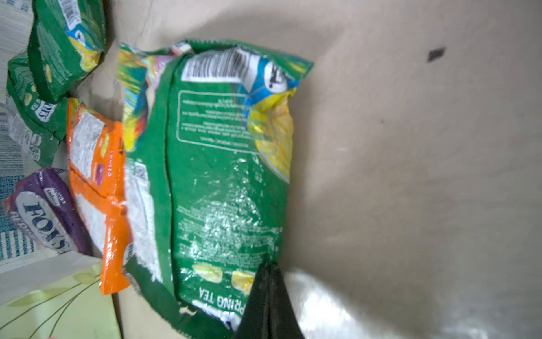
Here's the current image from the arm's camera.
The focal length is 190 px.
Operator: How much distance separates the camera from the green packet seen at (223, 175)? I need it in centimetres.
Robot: 8.2 cm
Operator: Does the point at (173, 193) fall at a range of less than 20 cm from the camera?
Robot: yes
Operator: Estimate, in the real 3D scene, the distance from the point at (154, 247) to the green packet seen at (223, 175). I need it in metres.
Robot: 0.061 m
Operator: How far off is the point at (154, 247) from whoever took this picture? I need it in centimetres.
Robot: 10.4 cm
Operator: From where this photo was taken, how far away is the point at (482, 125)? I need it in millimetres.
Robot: 63 mm
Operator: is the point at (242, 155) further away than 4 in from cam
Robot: no
